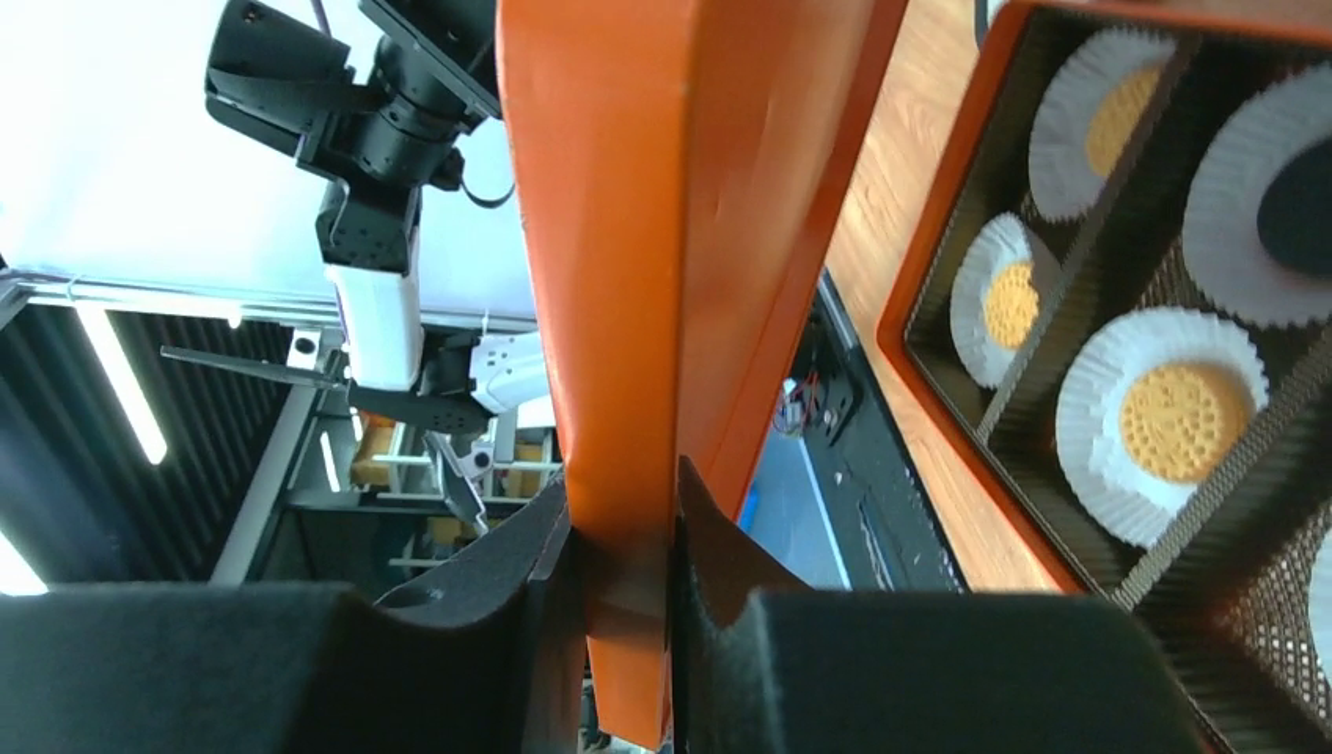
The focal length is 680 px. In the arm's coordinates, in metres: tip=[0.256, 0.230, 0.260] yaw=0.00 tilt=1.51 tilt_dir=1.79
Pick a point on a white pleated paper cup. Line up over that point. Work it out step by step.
White pleated paper cup: at (1274, 297)
Spot straight below the gripper: right of the image
Offset right in the image ≈ 0.004 m
Offset up in the image ≈ 0.081 m
Image right, in the arm's axes = (cos(yaw), sin(yaw)) = (cos(0.00), sin(0.00)) = (1.000, 0.000)
Image up, in the arm's axes = (-sin(yaw), cos(yaw)) = (0.000, 1.000)
Move = offset right × image right + offset up × image up = 0.004 × (1.000, 0.000) + 0.081 × (0.000, 1.000) = (0.004, 0.081) m
Goal = tip + move = (0.256, 0.230) + (0.004, 0.081) = (0.260, 0.311) m
Length of the move = √(0.004² + 0.081²) = 0.081 m
Lined up before moving (within 0.02 m)? 0.081 ≥ 0.02, so no
